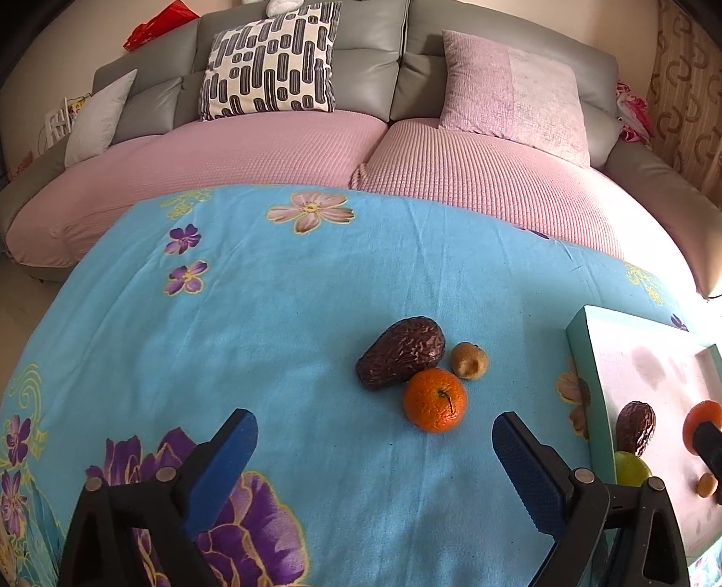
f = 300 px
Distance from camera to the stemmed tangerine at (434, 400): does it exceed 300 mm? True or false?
false
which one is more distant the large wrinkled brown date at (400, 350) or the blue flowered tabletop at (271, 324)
the blue flowered tabletop
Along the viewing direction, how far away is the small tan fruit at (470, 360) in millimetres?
170 mm
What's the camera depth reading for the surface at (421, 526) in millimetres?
113 mm
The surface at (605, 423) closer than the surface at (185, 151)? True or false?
true
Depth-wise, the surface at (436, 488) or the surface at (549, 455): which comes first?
the surface at (549, 455)
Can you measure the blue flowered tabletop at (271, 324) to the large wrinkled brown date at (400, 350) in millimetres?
93 mm
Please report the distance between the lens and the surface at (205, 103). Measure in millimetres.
606 mm
